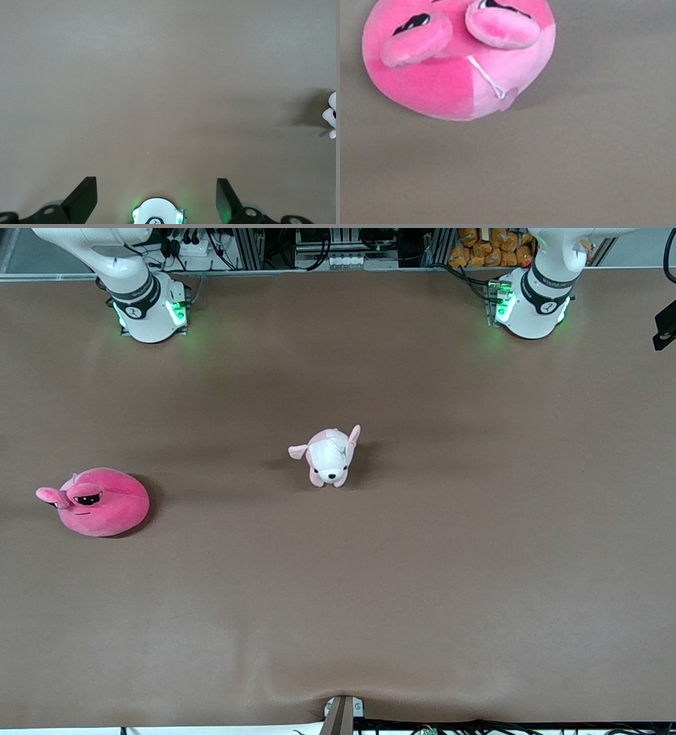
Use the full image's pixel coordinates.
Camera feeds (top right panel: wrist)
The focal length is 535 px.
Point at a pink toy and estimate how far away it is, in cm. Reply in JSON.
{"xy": [460, 41], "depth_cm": 45.2}
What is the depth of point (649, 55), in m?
0.598
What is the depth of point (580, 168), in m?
0.629
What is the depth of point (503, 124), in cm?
62.1
